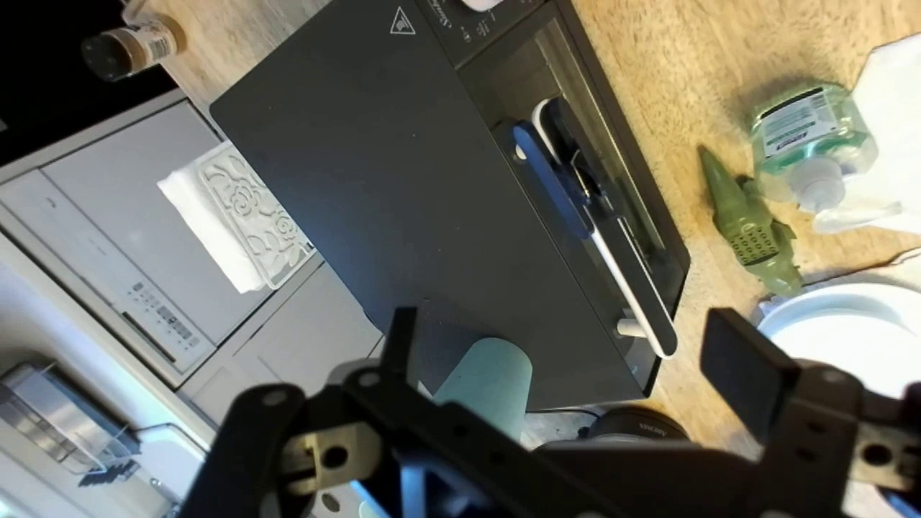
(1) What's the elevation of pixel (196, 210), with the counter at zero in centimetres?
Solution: 15.9 cm.
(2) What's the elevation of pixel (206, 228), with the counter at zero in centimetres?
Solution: 15.8 cm.
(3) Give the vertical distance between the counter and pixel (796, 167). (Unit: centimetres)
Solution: 10.1 cm.
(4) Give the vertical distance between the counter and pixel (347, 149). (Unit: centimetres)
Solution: 19.3 cm.
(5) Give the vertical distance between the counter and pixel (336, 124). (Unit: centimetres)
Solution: 19.4 cm.
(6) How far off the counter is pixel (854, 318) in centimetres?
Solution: 3.3 cm.
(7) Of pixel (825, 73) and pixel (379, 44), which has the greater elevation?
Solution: Pixel (379, 44).
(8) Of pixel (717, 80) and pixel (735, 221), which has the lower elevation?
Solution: Pixel (717, 80).
